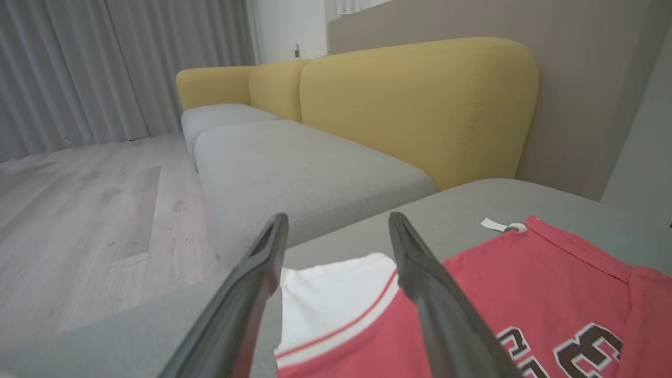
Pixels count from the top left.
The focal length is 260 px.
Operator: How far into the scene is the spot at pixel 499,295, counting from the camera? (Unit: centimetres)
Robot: I'd say 25.9 cm.
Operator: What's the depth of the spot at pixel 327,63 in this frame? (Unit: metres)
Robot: Approximately 1.201 m.
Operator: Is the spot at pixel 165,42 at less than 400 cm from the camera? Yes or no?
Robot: Yes.
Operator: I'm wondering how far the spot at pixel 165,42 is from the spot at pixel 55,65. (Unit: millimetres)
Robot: approx 1038 mm
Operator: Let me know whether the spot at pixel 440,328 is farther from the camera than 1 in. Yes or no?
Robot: Yes.
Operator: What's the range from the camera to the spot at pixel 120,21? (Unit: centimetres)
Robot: Close to 241.7 cm.
